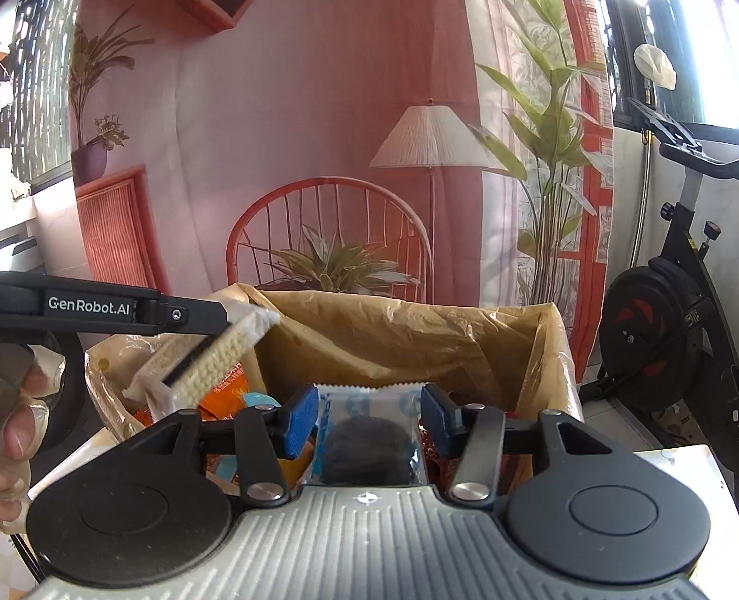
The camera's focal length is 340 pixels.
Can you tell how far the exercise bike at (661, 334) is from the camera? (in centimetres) In camera coordinates, the exercise bike at (661, 334) has a depth of 77.6 centimetres.
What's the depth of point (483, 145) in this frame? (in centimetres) The distance from the camera to point (483, 145) is 62.3 centimetres.
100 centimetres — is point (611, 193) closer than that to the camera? yes
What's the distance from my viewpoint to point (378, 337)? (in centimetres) Looking through the camera, point (378, 337) is about 28.8 centimetres away.
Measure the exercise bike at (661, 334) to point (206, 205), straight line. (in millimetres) The segment joining the exercise bike at (661, 334) and point (206, 205) has a length of 1233 millimetres.
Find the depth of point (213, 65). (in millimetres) The distance between the lens and point (213, 65) is 494 millimetres.
